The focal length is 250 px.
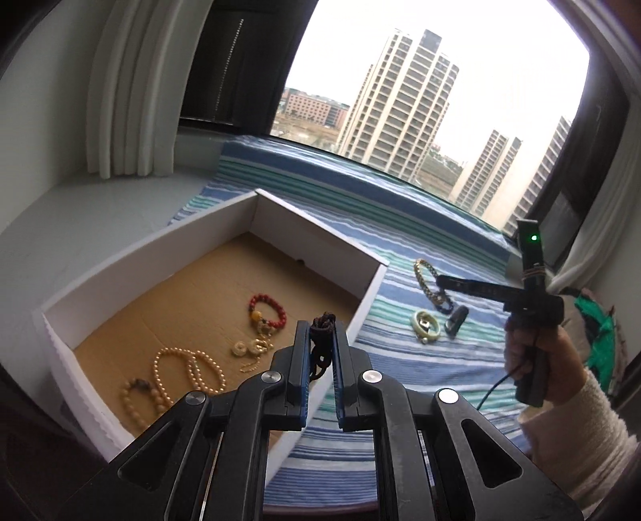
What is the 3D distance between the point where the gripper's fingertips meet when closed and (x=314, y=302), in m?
0.311

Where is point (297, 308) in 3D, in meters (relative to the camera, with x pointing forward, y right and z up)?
(0.416, -0.034, -0.070)

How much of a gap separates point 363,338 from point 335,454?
0.207 meters

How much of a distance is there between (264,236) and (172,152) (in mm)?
410

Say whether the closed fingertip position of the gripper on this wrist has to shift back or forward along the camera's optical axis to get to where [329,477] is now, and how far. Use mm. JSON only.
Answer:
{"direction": "forward", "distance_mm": 92}

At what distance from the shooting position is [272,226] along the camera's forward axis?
50.0cm

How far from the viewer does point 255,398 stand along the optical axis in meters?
0.065

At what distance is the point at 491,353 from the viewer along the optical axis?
0.485 m

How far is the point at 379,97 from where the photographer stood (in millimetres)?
684

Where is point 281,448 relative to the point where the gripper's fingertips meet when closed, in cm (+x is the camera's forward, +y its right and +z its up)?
(3.6, -3.0, -11.8)

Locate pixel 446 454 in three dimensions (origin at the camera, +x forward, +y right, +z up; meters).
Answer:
(0.043, 0.033, -0.048)

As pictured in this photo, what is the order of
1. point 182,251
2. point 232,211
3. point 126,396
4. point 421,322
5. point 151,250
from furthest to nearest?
point 421,322
point 232,211
point 182,251
point 151,250
point 126,396

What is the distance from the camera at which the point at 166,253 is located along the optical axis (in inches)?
13.10

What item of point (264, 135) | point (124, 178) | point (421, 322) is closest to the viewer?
point (421, 322)

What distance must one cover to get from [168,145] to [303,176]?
42.3 cm

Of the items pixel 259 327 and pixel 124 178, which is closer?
pixel 259 327

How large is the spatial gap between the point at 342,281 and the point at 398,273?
7.85 inches

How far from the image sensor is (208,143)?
63.8 cm

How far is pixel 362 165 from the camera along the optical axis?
82.2 centimetres

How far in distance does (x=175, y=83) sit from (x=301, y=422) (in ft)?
2.488

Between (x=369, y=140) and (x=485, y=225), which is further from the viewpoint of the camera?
(x=485, y=225)

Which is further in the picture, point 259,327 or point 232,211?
point 232,211

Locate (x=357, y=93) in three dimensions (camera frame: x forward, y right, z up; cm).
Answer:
(68.0, 13.3, 58.8)

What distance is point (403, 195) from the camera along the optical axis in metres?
0.749

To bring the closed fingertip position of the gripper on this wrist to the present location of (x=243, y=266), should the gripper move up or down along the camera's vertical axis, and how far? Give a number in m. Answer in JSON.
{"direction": "up", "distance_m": 0.036}

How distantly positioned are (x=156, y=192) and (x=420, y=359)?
2.429 ft

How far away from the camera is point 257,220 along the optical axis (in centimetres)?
51.0
